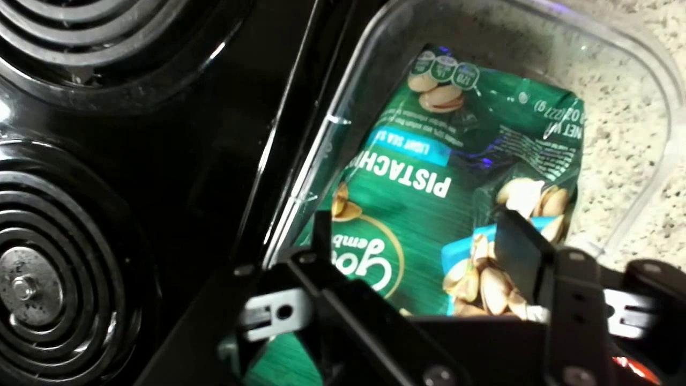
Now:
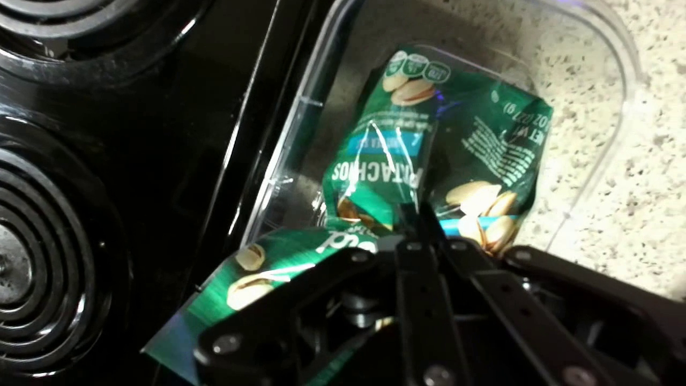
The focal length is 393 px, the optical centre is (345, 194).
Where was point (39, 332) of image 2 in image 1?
[73, 352]
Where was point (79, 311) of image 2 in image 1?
[110, 332]
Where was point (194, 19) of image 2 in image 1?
[222, 43]
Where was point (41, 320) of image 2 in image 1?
[74, 341]
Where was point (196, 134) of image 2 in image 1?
[224, 160]
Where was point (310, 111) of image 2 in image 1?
[339, 131]
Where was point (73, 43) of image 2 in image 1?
[99, 69]
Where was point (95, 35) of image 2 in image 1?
[123, 63]
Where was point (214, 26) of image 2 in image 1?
[243, 49]
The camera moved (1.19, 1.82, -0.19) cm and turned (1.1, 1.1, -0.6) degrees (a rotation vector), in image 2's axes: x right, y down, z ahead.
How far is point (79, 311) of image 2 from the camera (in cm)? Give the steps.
Match in image 1: (110, 332)
Lens distortion: small
Without the rotation = (110, 332) rotated by (-1.1, -1.1, 0.6) degrees = (96, 340)
Disparity in y = 340 − 311 = 29 px
Pixels from centre = 340 − 194 = 146 px
Depth = (focal length × move down − pixels from centre × move ahead) / disparity = (393 × 1.82 − 146 × (-0.19)) / 29 = (715.26 − (-27.74)) / 29 = 743 / 29 = 25.6 cm
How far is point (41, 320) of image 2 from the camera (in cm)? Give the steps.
Match in image 1: (74, 341)
Lens distortion: small
Without the rotation = (74, 341) rotated by (-1.1, -1.1, 0.6) degrees = (59, 349)
Disparity in y = 349 − 320 = 29 px
Pixels from centre = 349 − 194 = 155 px
Depth = (focal length × move down − pixels from centre × move ahead) / disparity = (393 × 1.82 − 155 × (-0.19)) / 29 = (715.26 − (-29.45)) / 29 = 744.71 / 29 = 25.7 cm
